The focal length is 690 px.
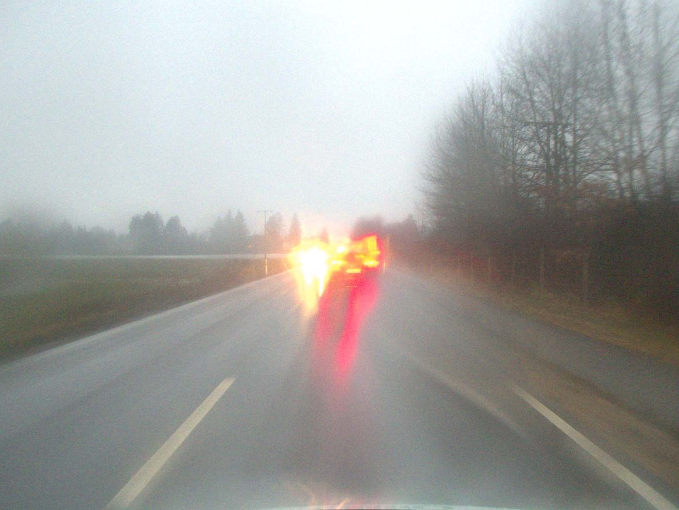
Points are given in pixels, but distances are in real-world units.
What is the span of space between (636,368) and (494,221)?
24.7m

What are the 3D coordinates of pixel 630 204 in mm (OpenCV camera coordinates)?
(8585, -1423, 19894)

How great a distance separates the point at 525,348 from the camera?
1212 centimetres

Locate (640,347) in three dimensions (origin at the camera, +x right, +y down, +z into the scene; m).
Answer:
(5.92, 1.74, 13.28)

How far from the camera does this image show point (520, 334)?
500 inches

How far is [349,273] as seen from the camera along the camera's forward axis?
23.3 m

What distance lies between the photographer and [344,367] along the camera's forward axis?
9.19m

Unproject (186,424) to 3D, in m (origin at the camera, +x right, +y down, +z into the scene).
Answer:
(-1.35, 1.43, 6.14)

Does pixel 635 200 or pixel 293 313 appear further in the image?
pixel 635 200

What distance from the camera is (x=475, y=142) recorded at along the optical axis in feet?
113

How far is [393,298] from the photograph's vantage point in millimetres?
23343

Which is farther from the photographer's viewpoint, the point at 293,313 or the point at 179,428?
the point at 293,313

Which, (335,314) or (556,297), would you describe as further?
(556,297)

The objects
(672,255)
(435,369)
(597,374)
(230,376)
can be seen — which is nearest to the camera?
(230,376)

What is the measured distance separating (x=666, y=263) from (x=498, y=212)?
66.0 feet

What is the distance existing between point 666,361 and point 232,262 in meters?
53.1

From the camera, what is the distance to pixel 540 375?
932cm

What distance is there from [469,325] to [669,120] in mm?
10547

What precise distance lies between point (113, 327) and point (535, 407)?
11.2 metres

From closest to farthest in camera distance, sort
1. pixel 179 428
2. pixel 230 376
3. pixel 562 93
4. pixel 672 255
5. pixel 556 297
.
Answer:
pixel 179 428 → pixel 230 376 → pixel 672 255 → pixel 562 93 → pixel 556 297

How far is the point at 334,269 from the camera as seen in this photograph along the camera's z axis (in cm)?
2343

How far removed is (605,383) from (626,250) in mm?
14344

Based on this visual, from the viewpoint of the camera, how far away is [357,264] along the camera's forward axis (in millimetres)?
23351
